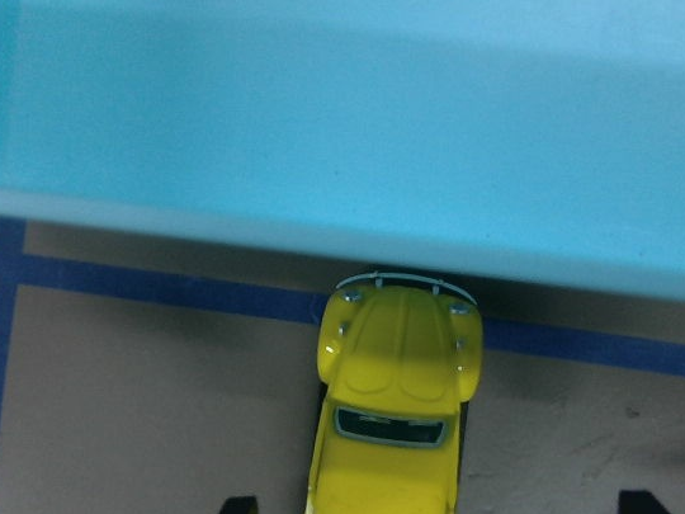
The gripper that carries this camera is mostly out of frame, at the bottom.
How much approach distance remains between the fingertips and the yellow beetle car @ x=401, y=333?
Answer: 9 mm
